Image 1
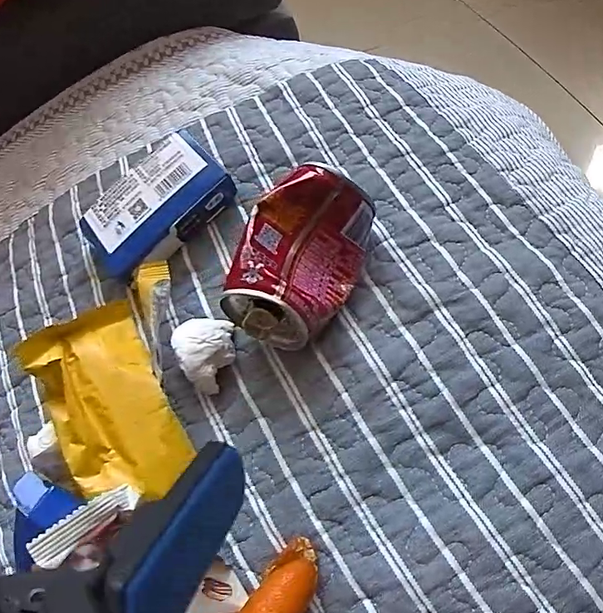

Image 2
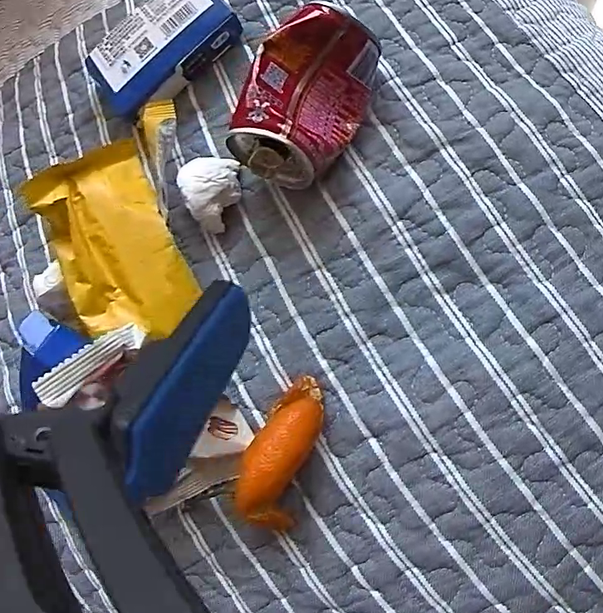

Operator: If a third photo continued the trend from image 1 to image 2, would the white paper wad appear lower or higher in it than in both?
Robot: higher
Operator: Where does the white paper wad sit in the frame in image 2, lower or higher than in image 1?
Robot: higher
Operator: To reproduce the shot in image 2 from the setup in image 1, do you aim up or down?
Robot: down
